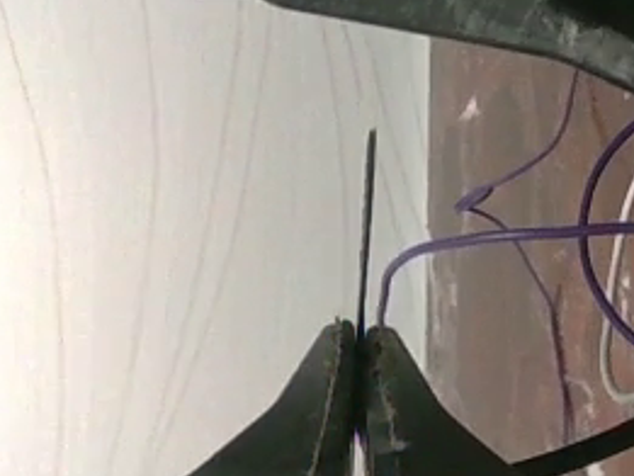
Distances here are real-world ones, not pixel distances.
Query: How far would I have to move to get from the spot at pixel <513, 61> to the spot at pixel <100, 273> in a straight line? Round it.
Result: Around 37 cm, point to point.
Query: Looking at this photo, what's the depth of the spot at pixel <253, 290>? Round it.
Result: 70 cm.
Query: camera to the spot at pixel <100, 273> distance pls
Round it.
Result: Estimated at 69 cm.
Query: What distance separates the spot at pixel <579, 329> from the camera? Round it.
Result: Roughly 33 cm from the viewpoint.
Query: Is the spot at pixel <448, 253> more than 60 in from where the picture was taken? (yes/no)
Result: no
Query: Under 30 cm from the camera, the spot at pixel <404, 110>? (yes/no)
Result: no
